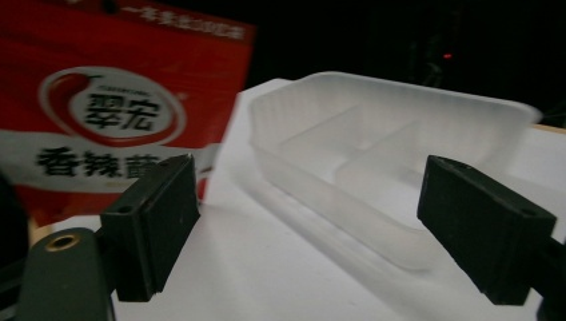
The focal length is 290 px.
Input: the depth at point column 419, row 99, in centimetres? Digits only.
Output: 31.0
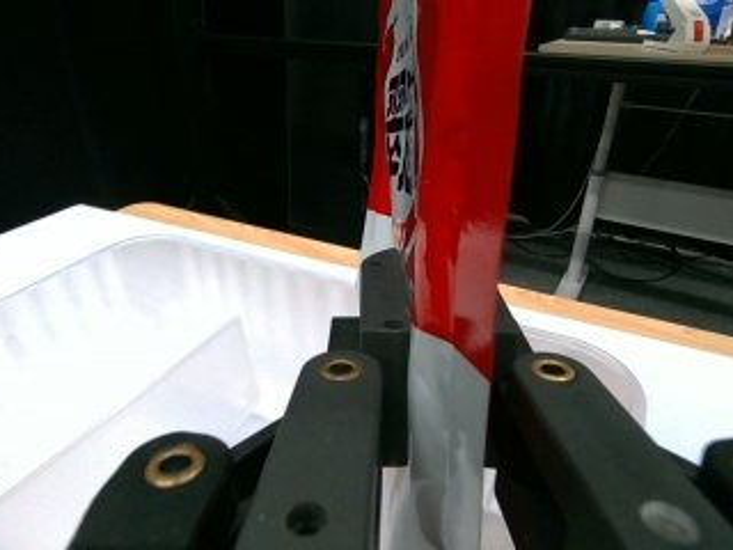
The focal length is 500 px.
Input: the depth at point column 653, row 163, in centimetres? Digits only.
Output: 155.6
